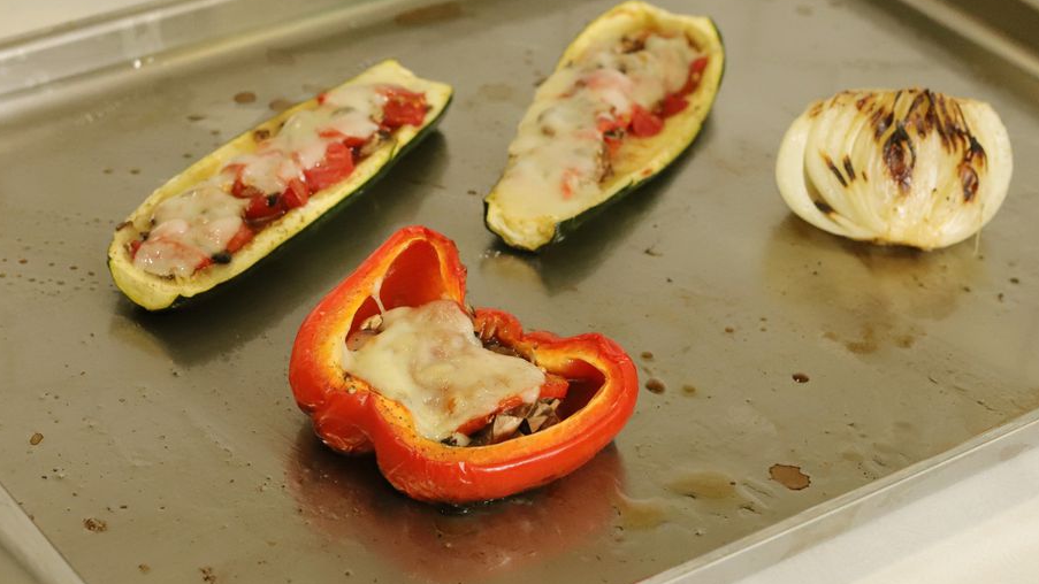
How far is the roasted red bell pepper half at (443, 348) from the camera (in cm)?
93.6
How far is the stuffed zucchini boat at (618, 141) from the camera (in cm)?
120.7
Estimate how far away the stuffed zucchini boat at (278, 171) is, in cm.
111.5
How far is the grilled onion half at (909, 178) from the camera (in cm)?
113.4
